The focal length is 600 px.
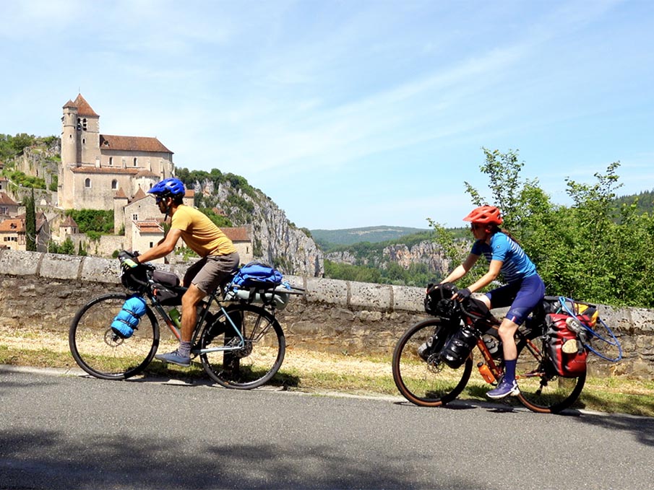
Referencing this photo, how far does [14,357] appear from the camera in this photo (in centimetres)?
574

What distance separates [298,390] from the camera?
5.73 meters

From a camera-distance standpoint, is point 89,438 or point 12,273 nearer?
point 89,438

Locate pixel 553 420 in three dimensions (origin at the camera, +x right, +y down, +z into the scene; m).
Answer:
(2.01, 1.56, 5.44)

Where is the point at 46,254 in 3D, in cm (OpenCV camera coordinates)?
(-371, 12, 773)

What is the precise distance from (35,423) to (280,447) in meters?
1.68

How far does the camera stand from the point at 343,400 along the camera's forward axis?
5.46 metres

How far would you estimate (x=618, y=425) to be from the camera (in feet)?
18.0

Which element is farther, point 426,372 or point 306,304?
point 306,304

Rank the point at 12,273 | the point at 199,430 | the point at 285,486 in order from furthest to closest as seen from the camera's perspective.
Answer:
the point at 12,273 → the point at 199,430 → the point at 285,486

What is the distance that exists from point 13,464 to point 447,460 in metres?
2.68

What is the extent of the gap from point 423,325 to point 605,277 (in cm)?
1418

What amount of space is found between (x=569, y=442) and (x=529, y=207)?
20.0m

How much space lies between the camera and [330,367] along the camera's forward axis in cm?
717

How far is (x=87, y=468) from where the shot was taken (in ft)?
10.9

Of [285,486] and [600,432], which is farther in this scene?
[600,432]

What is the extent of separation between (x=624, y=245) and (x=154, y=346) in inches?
859

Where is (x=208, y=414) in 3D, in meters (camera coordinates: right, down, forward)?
(-0.91, 1.31, 4.57)

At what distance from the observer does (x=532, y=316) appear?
5.81m

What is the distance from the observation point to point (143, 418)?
14.1 feet

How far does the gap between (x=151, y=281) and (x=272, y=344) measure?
54.7 inches

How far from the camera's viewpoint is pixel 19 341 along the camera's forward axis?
6.86m

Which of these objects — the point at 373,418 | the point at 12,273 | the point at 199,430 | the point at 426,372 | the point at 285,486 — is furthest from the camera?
the point at 12,273
